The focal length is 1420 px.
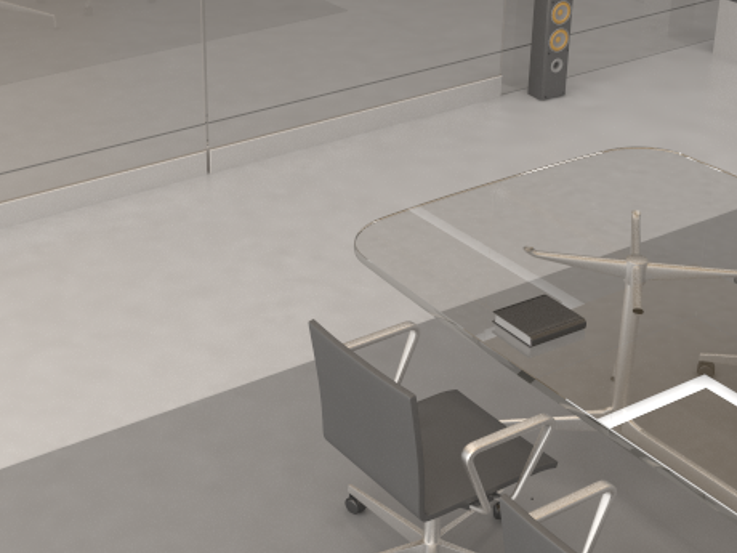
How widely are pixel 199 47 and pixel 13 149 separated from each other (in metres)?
0.93

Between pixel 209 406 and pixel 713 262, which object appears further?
pixel 209 406

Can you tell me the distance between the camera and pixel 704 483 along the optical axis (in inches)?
127

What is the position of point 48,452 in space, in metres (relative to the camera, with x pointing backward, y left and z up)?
(-4.45, 1.01, -0.56)

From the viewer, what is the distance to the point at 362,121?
675cm

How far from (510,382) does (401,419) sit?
1.53 meters

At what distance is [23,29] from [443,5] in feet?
7.08

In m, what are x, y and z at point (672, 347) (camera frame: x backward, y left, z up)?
(-3.73, -0.77, -0.18)

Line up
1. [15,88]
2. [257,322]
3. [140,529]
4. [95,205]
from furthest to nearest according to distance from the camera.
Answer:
[95,205] > [15,88] > [257,322] > [140,529]

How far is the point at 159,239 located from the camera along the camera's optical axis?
577 cm

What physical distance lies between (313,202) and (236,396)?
1.53m

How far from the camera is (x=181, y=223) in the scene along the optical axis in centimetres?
590

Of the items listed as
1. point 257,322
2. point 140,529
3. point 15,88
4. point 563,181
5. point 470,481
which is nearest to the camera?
point 470,481

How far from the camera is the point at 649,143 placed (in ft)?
22.1

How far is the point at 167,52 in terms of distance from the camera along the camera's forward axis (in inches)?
235

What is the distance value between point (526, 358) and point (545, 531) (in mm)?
786

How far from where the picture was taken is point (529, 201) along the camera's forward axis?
4.47 metres

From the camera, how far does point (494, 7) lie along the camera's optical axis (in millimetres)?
6971

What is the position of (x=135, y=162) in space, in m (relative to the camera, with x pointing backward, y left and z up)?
(-6.09, 1.01, 0.49)

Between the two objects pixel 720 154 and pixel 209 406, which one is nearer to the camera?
pixel 209 406

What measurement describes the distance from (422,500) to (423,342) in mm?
1616

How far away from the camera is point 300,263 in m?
5.61

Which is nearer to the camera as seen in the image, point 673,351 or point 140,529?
point 673,351
